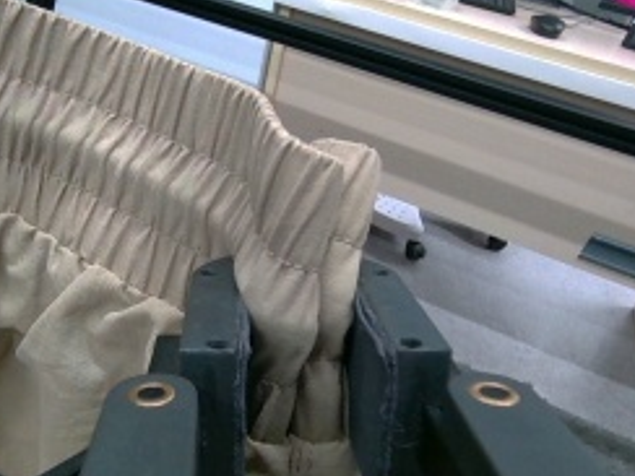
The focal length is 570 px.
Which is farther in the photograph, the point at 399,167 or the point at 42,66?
the point at 399,167

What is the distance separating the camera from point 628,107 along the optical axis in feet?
3.694

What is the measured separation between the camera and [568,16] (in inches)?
56.21

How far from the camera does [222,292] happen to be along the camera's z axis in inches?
3.60

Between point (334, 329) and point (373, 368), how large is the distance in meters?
0.012

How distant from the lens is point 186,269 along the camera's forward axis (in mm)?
122

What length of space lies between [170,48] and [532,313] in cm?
124.2

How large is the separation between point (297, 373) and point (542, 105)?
905mm

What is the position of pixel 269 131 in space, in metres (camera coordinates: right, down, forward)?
(-0.008, -0.017, 0.093)

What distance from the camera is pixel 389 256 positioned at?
5.832 ft

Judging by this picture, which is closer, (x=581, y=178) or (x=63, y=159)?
(x=63, y=159)

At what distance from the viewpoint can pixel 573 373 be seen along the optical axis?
1.534 meters

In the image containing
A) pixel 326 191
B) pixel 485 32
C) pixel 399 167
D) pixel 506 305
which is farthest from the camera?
pixel 506 305

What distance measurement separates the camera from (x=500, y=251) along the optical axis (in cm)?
198.0

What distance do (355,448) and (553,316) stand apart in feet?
5.848

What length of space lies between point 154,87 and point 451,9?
1.239 meters

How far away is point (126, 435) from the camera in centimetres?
5.8

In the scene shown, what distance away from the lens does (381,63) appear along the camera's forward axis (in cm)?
95.4

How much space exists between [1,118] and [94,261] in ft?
0.122

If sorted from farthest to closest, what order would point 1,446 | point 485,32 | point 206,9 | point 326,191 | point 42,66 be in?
point 485,32 → point 206,9 → point 1,446 → point 42,66 → point 326,191

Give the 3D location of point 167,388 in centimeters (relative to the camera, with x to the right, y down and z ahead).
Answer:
(-1.8, 1.8, 6.7)

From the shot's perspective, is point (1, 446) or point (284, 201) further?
point (1, 446)

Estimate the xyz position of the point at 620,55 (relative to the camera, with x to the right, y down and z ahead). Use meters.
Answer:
(0.579, -0.351, 1.198)
